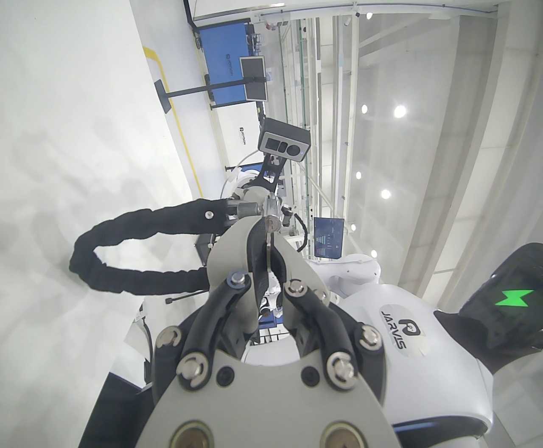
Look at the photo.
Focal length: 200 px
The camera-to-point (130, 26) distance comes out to 42 cm.
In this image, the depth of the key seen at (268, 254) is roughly 12 cm.
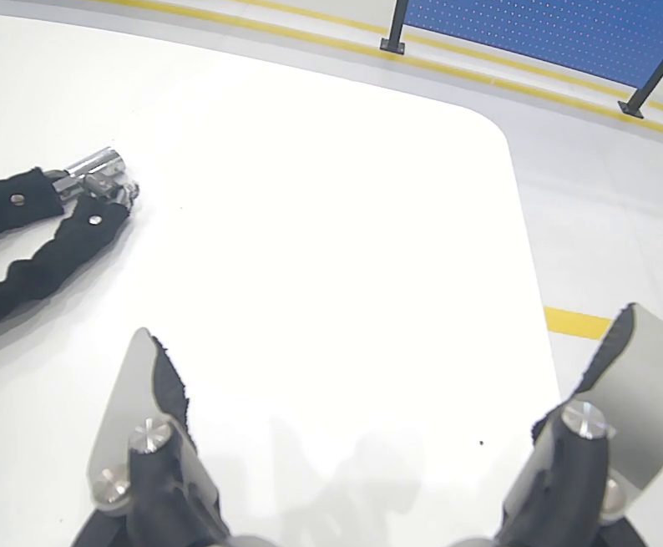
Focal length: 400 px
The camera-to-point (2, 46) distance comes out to 41 cm.
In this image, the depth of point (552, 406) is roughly 22 cm.
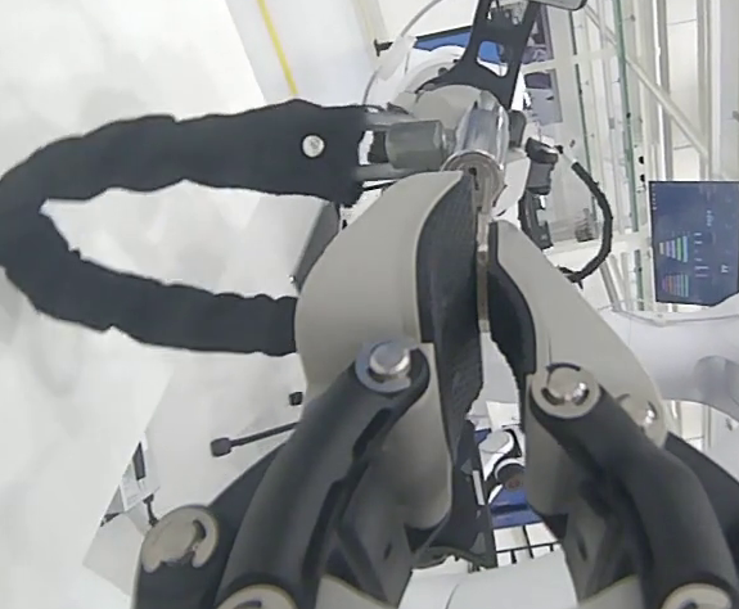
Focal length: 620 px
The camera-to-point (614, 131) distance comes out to 461 cm.
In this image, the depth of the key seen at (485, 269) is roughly 12 cm.
